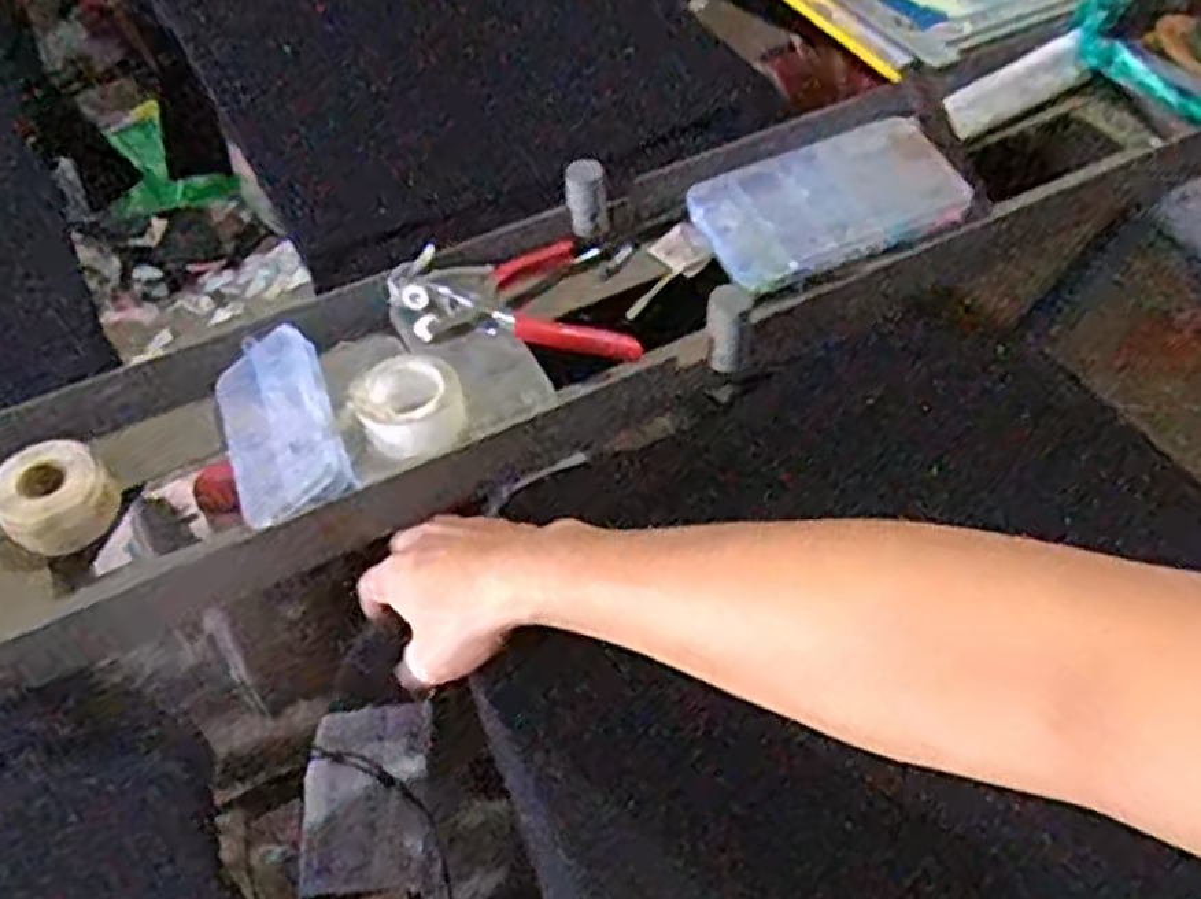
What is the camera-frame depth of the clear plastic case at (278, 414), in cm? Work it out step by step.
Opposite edges: (249, 340), (304, 512)
True span across the line of sight ≈ 11.0 cm
Span in pixels = √((304 - 249)² + (512 - 340)²) = 181 px
Focal length ≈ 1050 px
Depth = focal length × true span / span in pixels = 1050 × 11.0 / 181 = 63.8 cm
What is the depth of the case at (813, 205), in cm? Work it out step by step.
Opposite edges: (709, 246), (949, 161)
True span across the line of sight ≈ 18.2 cm
Span in pixels = √((949 - 709)² + (246 - 161)²) = 255 px
Depth = focal length × true span / span in pixels = 1050 × 18.2 / 255 = 74.9 cm
